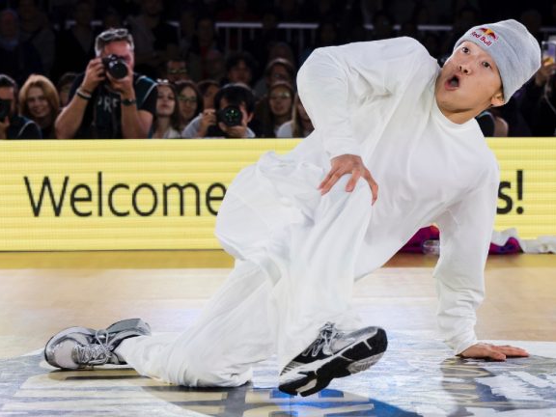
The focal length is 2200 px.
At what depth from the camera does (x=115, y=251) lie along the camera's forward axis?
1347 cm

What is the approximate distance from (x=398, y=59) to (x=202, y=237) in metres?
7.09

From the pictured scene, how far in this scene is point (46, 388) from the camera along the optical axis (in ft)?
21.8

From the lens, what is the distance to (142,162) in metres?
13.6

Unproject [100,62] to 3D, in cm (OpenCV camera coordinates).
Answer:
(-106, -88, 1321)

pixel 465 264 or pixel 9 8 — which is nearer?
pixel 465 264

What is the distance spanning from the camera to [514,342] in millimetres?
8115

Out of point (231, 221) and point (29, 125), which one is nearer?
point (231, 221)

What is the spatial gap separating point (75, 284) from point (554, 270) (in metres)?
2.60

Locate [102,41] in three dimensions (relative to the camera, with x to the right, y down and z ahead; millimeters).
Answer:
(-1077, -1023, 13546)

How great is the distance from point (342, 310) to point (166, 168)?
798 cm

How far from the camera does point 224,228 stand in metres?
6.57

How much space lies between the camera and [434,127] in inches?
266

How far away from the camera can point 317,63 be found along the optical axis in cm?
631

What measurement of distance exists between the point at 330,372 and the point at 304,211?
0.66 m

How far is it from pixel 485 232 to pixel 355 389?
0.89 metres

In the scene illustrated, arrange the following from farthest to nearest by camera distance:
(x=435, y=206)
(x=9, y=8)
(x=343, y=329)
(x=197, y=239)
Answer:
(x=9, y=8) → (x=197, y=239) → (x=435, y=206) → (x=343, y=329)

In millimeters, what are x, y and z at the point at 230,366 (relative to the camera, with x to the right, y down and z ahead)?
(-142, 469, 6541)

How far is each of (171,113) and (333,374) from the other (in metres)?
9.51

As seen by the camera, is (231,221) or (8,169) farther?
(8,169)

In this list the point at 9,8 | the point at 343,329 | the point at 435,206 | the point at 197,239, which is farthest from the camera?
the point at 9,8

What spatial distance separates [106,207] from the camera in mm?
13538

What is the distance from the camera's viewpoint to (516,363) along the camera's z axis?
23.9ft
